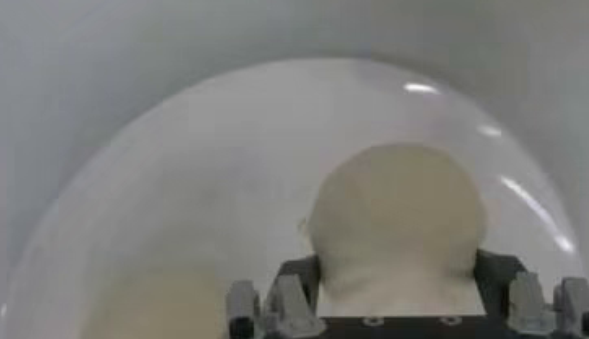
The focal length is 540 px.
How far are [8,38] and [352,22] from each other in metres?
0.174

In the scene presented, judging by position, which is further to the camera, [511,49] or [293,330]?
[511,49]

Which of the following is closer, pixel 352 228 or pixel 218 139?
pixel 352 228

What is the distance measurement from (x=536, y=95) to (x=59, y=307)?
0.286 metres

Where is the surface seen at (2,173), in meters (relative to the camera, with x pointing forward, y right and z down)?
(0.287, -0.141, 0.001)

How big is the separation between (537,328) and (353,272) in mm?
91

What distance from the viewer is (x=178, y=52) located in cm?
29.2

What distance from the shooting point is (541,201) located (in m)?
0.296

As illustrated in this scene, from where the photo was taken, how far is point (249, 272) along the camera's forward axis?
297 mm

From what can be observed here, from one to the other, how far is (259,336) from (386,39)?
7.87 inches

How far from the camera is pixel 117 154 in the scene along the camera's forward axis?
27.3 cm

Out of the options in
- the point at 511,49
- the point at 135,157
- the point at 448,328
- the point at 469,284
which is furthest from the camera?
the point at 511,49

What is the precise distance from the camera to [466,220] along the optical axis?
0.223m

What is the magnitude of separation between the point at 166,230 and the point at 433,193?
0.140 meters

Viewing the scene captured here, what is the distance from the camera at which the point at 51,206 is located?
0.271 metres

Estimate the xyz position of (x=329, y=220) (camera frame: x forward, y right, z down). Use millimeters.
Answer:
(233, 16, 22)

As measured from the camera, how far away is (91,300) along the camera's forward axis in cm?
28.4

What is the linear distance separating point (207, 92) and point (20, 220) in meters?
0.113

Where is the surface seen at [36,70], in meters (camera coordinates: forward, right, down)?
(0.286, -0.127, -0.050)

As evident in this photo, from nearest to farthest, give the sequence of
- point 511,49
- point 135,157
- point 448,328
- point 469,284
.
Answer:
1. point 448,328
2. point 469,284
3. point 135,157
4. point 511,49

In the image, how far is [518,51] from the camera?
0.311 m

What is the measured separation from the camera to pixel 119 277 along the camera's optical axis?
287mm

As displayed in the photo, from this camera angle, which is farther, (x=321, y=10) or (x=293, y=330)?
(x=321, y=10)
